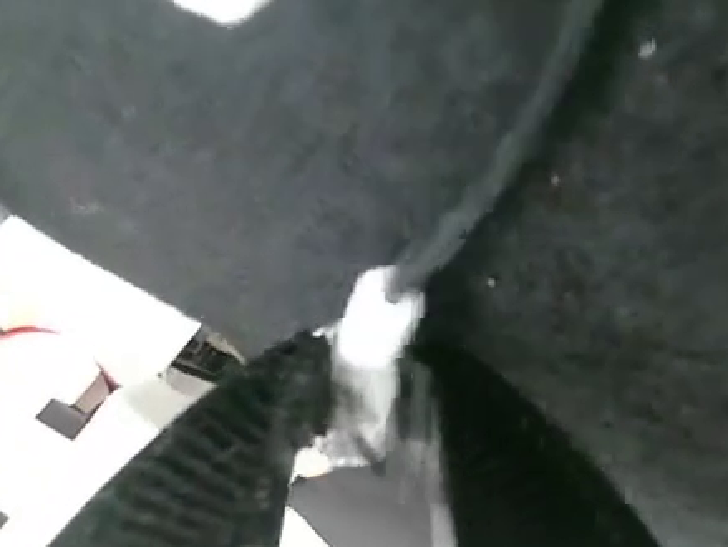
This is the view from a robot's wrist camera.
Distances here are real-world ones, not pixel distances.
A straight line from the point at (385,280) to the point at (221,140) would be 3 cm long.
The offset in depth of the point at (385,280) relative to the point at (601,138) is 4 cm.
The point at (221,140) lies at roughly 11 cm from the camera.
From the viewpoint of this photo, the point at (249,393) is 11 cm away.
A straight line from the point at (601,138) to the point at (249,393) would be 7 cm long.
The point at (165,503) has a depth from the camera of 9 cm.
